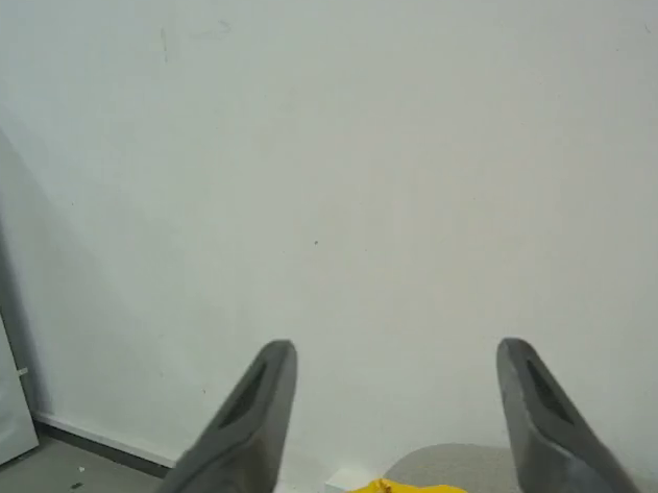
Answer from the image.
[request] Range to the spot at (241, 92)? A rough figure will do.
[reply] Approx. 81 centimetres
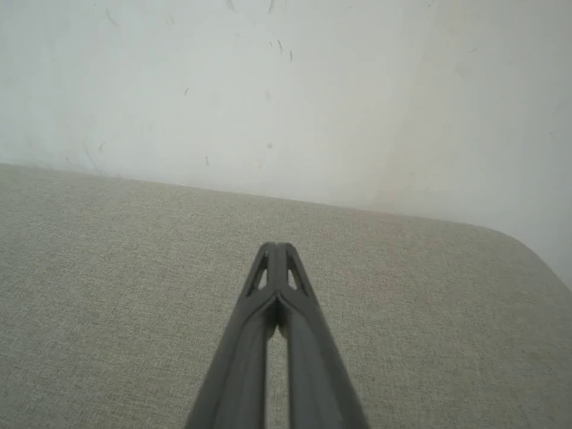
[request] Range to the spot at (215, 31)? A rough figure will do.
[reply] Approx. 45 centimetres
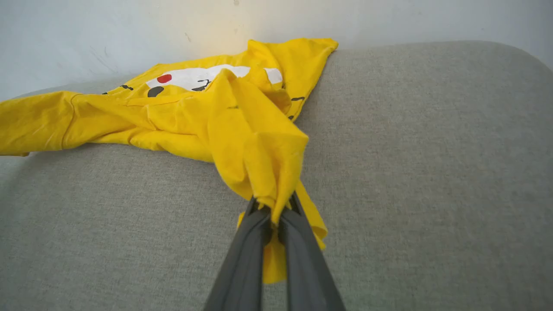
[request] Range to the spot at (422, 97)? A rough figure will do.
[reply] Approx. 22 centimetres
